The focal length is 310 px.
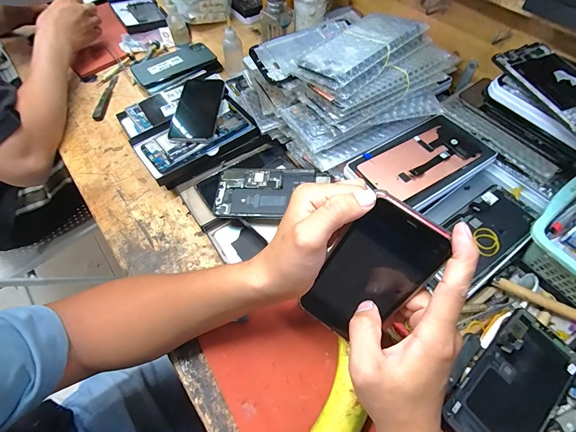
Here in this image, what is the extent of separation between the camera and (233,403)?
316 millimetres

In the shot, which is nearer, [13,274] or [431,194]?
[431,194]

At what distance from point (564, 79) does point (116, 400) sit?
716 mm

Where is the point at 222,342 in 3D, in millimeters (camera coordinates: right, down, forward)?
(-74, 142, 349)

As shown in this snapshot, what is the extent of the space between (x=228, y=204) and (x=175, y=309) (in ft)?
0.527

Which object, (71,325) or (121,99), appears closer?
(71,325)

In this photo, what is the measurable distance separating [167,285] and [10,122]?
0.349 meters

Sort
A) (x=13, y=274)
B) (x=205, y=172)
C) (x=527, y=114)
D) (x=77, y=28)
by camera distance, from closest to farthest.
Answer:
(x=527, y=114)
(x=205, y=172)
(x=77, y=28)
(x=13, y=274)

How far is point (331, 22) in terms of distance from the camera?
0.441 meters

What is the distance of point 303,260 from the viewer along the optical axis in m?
0.232

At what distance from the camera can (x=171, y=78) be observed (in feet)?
1.887

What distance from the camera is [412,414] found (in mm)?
223

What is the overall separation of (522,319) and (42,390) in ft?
1.561

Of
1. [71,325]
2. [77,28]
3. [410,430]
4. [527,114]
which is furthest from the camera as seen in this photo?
[77,28]

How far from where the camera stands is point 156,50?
0.644 metres

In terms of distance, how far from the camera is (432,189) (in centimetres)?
37.3

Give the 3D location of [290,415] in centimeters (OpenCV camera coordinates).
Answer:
(0.2, 19.9, 31.0)

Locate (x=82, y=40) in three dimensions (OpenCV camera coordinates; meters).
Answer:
(-0.383, -0.326, 0.577)

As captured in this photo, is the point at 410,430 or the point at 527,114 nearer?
the point at 410,430

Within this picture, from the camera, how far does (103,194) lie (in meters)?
0.460

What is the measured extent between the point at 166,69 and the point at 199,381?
53.2 centimetres

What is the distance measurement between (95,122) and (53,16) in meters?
0.206

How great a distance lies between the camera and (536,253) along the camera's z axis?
0.363 meters
